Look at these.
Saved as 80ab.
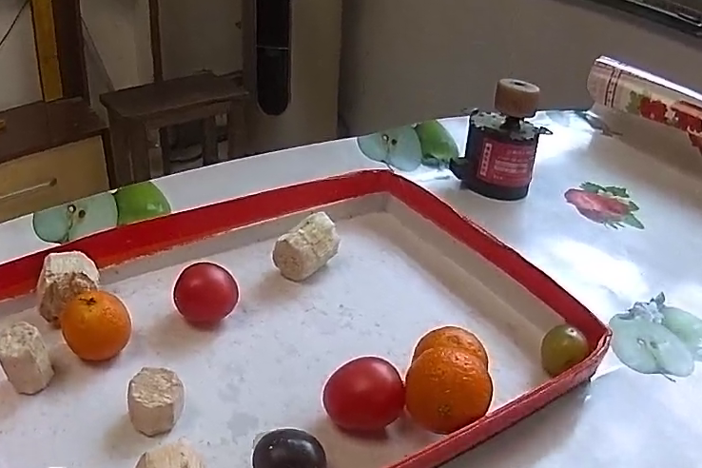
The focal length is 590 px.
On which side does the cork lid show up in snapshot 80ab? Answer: right
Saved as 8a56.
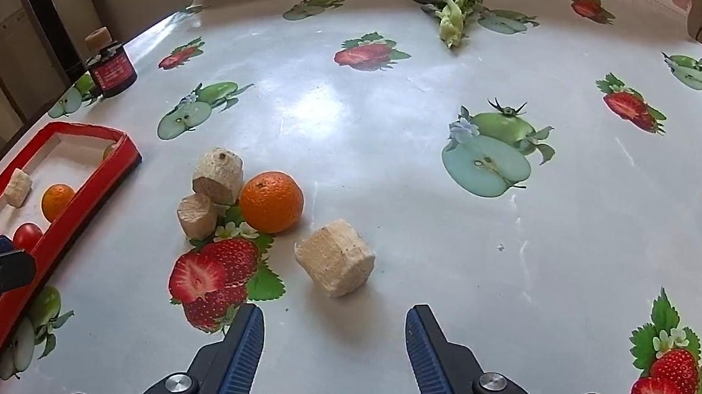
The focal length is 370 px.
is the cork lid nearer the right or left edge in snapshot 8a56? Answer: left
